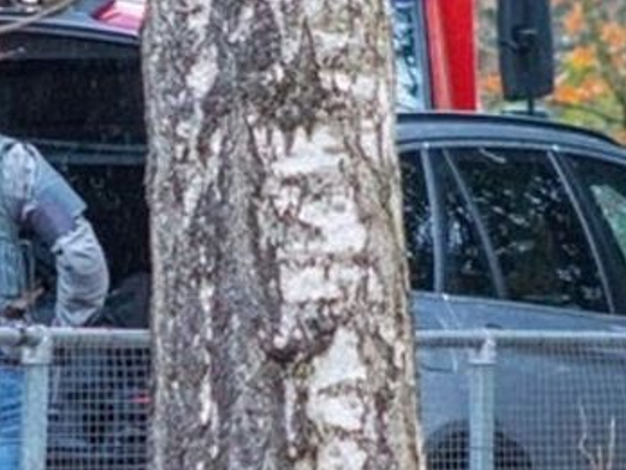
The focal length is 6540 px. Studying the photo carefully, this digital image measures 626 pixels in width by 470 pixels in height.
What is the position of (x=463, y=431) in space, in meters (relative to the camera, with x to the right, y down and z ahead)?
(0.51, 0.66, 22.10)

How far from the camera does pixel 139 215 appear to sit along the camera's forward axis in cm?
2459

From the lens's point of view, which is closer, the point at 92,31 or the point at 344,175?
the point at 344,175

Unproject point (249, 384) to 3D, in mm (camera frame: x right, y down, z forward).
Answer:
(-168, 392, 17193)

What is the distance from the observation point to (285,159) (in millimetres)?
17087

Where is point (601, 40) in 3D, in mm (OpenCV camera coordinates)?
(2905, -1956, 66030)

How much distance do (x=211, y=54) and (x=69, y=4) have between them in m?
2.57

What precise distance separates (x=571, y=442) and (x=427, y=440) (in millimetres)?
745

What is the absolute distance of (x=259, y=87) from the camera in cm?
1713

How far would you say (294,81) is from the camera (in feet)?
56.2

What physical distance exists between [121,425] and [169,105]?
10.8 feet

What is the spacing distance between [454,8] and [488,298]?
562cm

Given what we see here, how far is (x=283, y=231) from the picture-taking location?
673 inches

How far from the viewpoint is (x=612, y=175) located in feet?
78.3

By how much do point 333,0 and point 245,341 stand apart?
0.92 meters

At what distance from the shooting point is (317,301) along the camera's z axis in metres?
17.1

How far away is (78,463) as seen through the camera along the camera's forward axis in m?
20.5

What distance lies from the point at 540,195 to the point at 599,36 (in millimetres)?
42244

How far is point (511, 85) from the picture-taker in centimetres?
2843
